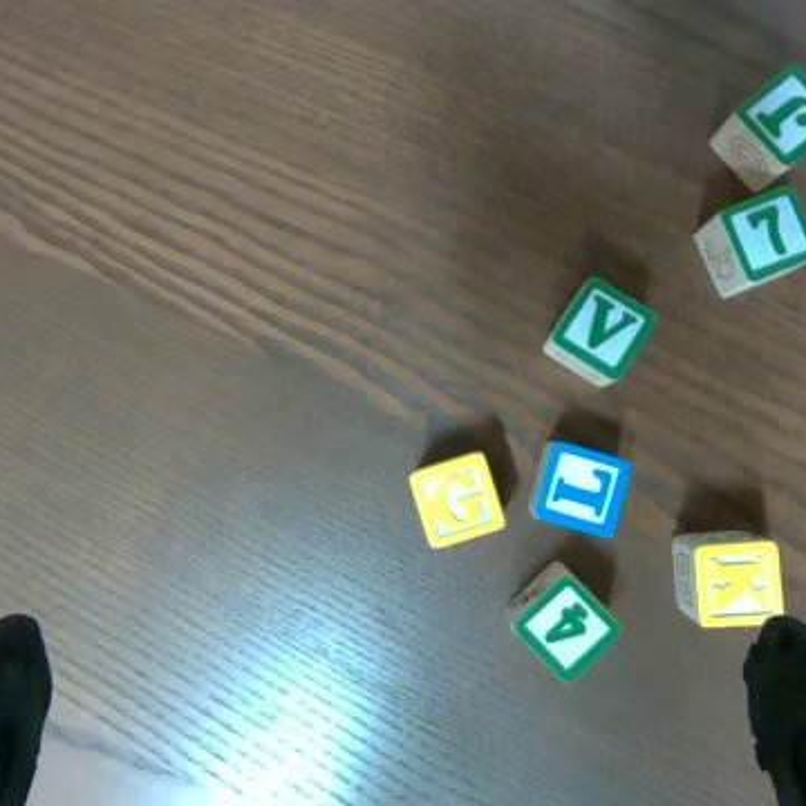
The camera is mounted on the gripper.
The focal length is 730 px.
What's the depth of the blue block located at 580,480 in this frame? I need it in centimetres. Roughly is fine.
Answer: 27 centimetres
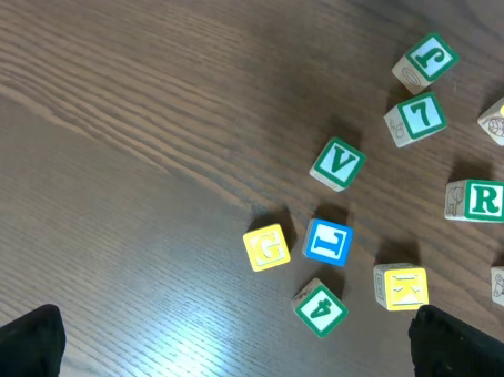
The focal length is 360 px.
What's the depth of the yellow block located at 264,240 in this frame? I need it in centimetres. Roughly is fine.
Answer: 28 centimetres
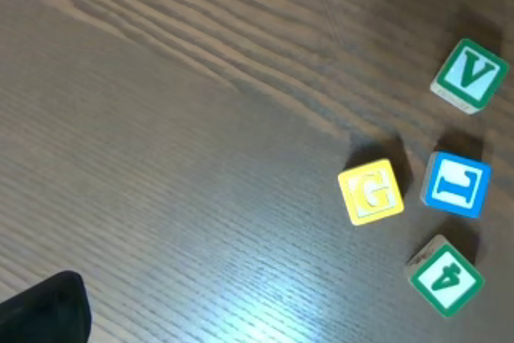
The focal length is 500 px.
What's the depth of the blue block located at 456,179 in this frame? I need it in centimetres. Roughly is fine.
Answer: 27 centimetres
